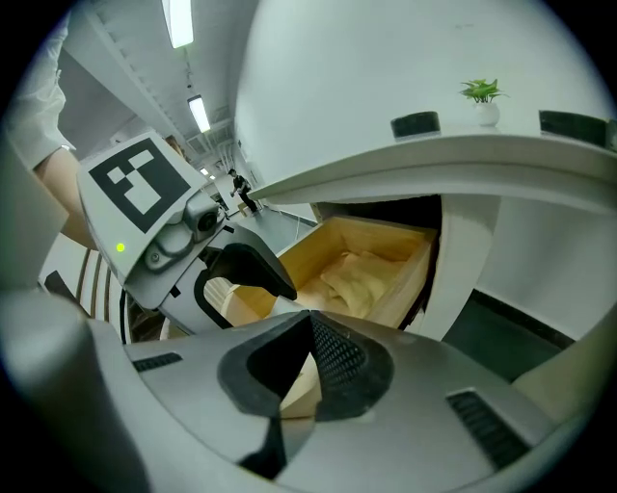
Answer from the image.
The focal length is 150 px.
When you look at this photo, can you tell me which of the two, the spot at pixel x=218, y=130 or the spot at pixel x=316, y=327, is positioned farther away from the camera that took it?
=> The spot at pixel x=218, y=130
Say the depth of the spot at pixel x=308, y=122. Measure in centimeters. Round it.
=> 90 cm
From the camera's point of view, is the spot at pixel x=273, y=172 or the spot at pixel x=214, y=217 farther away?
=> The spot at pixel x=273, y=172
